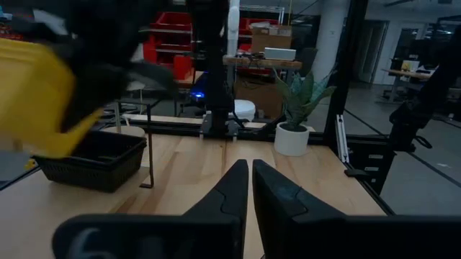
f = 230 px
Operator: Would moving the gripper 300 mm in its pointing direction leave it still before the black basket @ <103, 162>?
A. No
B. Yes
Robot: A
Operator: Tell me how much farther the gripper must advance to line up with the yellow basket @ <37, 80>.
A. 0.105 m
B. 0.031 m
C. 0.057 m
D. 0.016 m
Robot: A
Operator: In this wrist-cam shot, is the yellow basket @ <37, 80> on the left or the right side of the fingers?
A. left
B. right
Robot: A
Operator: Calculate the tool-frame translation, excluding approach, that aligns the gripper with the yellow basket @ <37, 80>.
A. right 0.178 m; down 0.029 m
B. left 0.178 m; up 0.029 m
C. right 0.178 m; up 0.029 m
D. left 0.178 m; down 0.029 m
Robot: B
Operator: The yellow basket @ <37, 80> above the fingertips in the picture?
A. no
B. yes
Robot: B
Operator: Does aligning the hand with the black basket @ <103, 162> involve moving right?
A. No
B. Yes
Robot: A
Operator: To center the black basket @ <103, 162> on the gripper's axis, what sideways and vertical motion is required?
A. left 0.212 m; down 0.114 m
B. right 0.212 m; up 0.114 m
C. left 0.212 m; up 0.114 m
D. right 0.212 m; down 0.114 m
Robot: A
